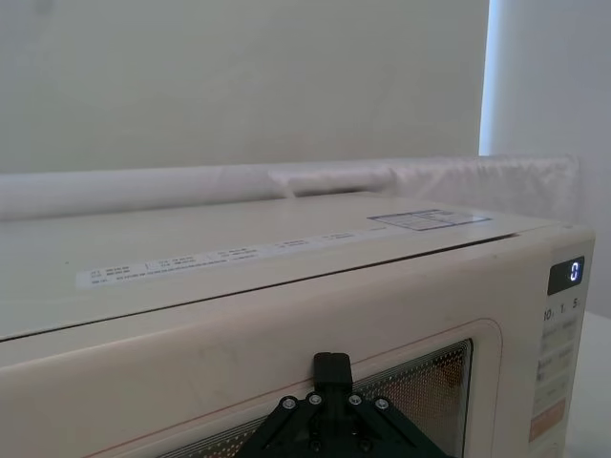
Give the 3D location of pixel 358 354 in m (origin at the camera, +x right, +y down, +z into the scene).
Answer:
(0.024, 0.061, 0.185)

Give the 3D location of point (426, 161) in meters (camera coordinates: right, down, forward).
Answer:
(0.189, -0.109, 0.610)

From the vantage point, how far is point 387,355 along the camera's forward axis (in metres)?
0.194

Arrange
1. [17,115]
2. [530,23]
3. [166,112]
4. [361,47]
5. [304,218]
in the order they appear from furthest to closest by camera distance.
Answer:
[530,23], [361,47], [166,112], [17,115], [304,218]

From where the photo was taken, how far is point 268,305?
170mm

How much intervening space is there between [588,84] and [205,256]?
0.893 meters

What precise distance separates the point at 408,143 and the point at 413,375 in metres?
0.621

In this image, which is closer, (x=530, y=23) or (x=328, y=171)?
(x=328, y=171)

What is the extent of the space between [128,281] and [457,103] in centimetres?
81.8

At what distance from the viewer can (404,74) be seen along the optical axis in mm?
717

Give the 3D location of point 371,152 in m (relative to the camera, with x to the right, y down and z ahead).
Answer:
(0.117, -0.143, 0.704)

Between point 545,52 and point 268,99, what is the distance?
25.56 inches

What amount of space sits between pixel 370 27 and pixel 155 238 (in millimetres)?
561

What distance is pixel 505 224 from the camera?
0.305 meters

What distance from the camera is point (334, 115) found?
64.2cm

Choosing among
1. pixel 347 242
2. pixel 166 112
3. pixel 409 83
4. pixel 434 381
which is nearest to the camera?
pixel 434 381

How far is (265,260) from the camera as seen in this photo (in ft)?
0.729

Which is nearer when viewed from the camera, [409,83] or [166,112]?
[166,112]

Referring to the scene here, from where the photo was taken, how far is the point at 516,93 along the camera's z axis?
0.862m

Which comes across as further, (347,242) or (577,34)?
(577,34)

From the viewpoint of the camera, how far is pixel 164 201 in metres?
0.410

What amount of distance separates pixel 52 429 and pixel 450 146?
84.9 centimetres

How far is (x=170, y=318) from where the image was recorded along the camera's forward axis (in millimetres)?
160
